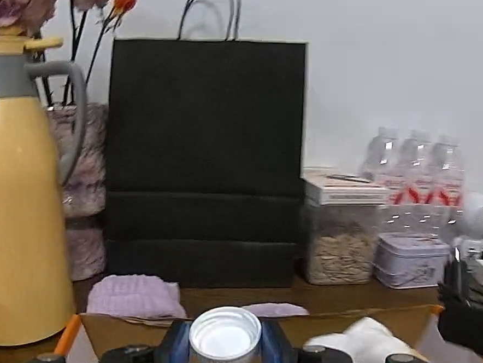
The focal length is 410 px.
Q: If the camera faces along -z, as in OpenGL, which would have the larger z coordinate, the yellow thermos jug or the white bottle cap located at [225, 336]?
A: The white bottle cap
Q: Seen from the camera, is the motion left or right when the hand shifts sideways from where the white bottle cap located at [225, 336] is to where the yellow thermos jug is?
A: Left
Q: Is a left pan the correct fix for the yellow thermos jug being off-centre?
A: Yes
